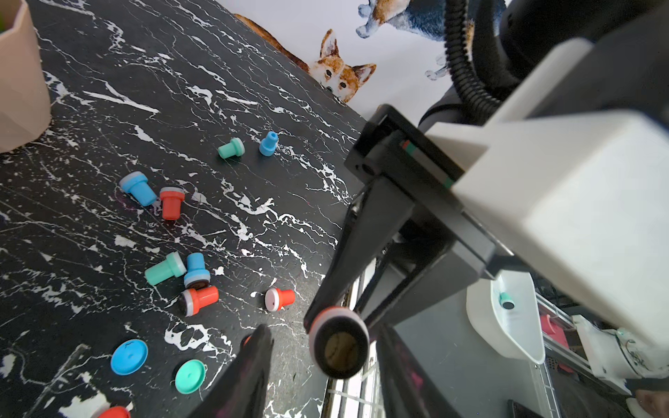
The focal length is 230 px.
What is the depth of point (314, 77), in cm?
64.8
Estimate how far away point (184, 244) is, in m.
0.287
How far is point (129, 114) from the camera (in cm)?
32.2
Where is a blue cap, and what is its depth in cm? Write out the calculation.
Pixel: (129, 357)
Endpoints: (118, 346), (139, 367)
Apparent size = sqrt((139 - 118)^2 + (367 - 346)^2) = 30 px
Actual size: about 2.7 cm
Distance from the camera = focal length * actual size / apparent size = 230 * 2.7 / 30 = 20.7 cm
